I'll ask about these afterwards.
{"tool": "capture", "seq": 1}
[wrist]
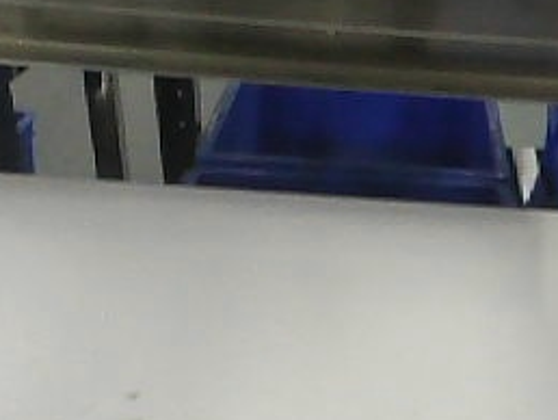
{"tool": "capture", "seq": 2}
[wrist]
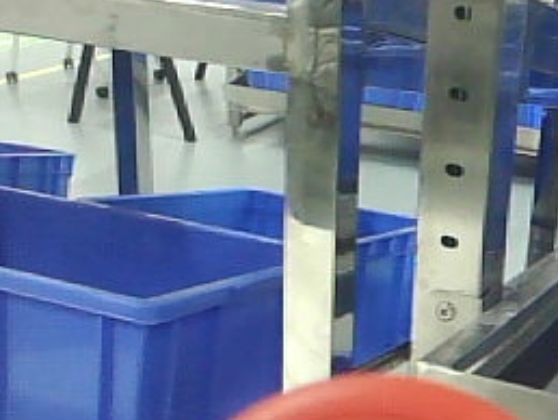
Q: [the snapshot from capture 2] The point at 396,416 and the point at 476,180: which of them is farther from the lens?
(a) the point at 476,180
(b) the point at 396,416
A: a
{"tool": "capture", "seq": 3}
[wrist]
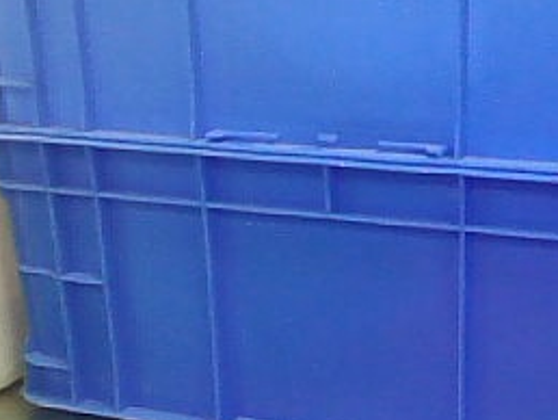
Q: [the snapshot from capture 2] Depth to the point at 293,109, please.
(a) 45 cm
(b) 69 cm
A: b
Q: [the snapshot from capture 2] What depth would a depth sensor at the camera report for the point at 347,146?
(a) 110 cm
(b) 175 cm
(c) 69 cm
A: c
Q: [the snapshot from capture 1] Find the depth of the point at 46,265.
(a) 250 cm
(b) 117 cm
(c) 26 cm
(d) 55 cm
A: d
